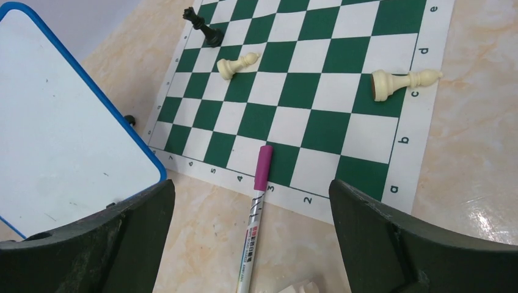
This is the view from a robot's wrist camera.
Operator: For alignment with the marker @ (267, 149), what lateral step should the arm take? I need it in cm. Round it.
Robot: 1 cm right
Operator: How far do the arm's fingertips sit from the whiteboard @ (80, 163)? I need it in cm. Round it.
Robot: 25 cm
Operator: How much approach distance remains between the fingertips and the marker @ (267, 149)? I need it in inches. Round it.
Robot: 3 in
